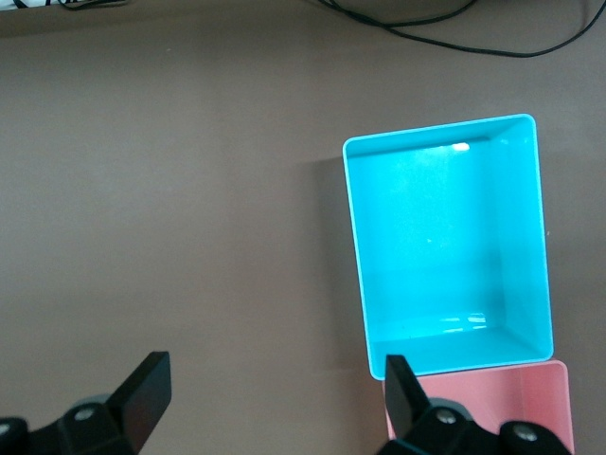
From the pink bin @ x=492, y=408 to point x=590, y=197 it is 14.3in.
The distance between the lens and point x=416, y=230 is 22.3in.
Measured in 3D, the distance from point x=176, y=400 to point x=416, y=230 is 18.8in.
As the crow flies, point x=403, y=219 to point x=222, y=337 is 13.5in.
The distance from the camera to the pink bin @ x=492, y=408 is 23.1in.
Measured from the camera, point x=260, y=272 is 22.8in away.
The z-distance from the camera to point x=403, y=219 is 22.2in.
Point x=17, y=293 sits 23.4in from the camera.
